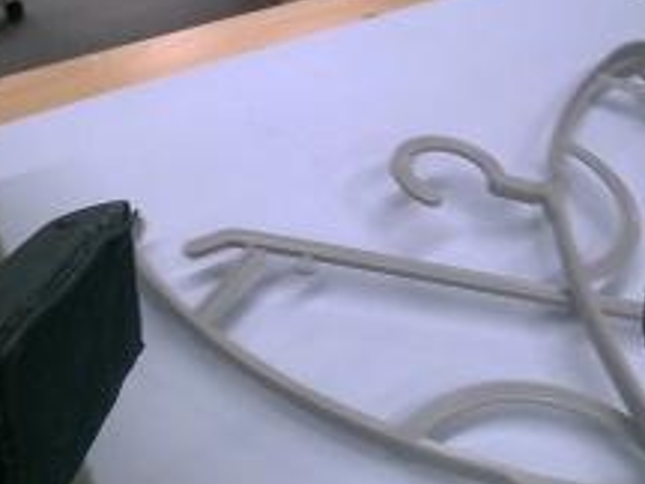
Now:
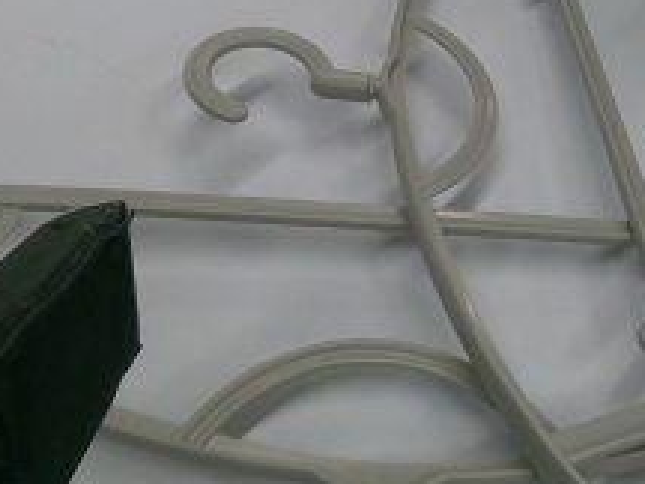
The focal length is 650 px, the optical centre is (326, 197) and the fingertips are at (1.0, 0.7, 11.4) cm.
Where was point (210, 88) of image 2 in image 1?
[412, 177]
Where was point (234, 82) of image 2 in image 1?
[425, 176]
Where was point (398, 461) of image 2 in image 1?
[570, 480]
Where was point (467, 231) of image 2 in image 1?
[619, 313]
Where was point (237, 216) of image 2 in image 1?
[430, 277]
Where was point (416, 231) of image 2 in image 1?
[578, 305]
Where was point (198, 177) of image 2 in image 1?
[393, 246]
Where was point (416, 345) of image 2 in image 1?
[582, 394]
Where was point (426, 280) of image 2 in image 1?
[587, 345]
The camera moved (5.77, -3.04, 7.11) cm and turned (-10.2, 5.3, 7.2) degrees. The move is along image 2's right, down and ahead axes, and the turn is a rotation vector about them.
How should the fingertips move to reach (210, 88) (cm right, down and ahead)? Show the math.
In image 1: (412, 177)
Lens distortion: small
Corrected for the turn = (412, 177) rotated by (10.2, -5.3, -7.2) degrees = (342, 53)
Parallax in x = 342 - 210 = 132 px
Pixels from centre = 342 - 326 = 16 px
Depth = (focal length · move right - pixels from centre · move ahead) / parallax = (650 · 5.77 - 16 · 7.11) / 132 = (3750.5 - 113.76) / 132 = 3636.74 / 132 = 27.6 cm
Right of the camera = (x - centre x) · depth / focal length = (210 - 326) · 27.6 / 650 = -4.9 cm
Down from the camera = (y - centre y) · depth / focal length = (88 - 197) · 27.6 / 650 = -4.6 cm
From the fingertips = (right, down, depth) - fingertips = (-4.9, -4.6, 27.6) - (1.0, 0.7, 11.4) = (-5.9, -5.3, 16.2) cm
Between the fingers? no
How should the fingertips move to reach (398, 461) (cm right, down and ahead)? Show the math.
In image 1: (570, 480)
Lens distortion: small
Corrected for the turn = (570, 480) rotated by (10.2, -5.3, -7.2) degrees = (516, 319)
Parallax in y = 319 - 461 = -142 px
Pixels from centre = 319 - 197 = 122 px
Depth = (focal length · move down - pixels from centre · move ahead) / parallax = (650 · (-3.04) - 122 · 7.11) / (-142) = (-1976 - 867.42) / (-142) = -2843.42 / (-142) = 20.0 cm
Right of the camera = (x - centre x) · depth / focal length = (398 - 326) · 20.0 / 650 = 2.2 cm
Down from the camera = (y - centre y) · depth / focal length = (461 - 197) · 20.0 / 650 = 8.1 cm
From the fingertips = (right, down, depth) - fingertips = (2.2, 8.1, 20.0) - (1.0, 0.7, 11.4) = (1.2, 7.4, 8.6) cm
Between the fingers? no
